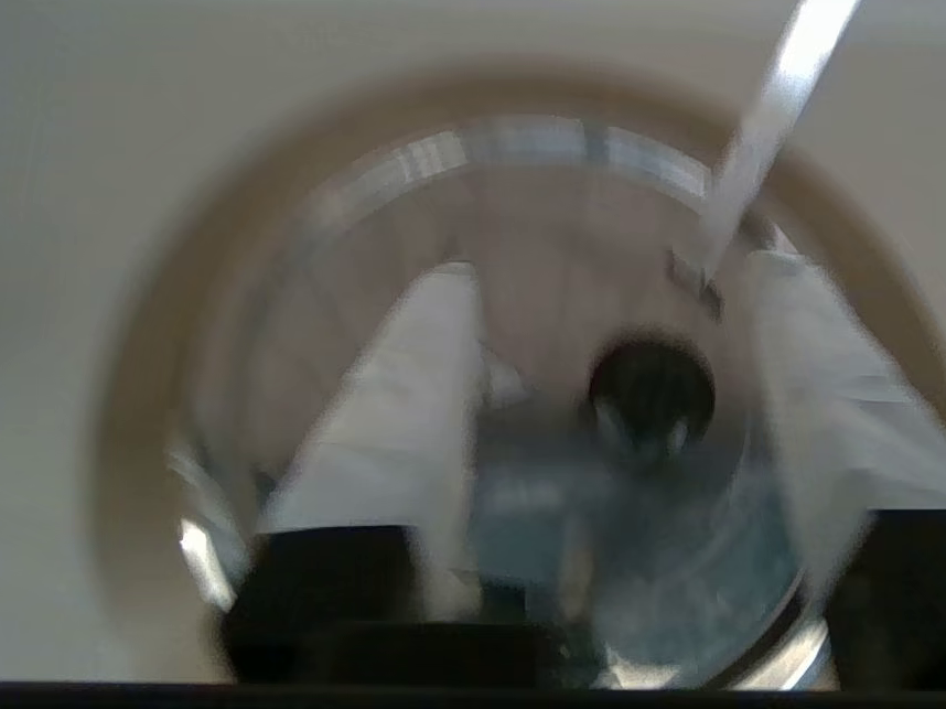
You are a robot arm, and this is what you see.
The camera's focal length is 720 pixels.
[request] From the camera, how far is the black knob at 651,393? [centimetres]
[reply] about 24 cm
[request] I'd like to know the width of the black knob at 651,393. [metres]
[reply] about 0.04 m
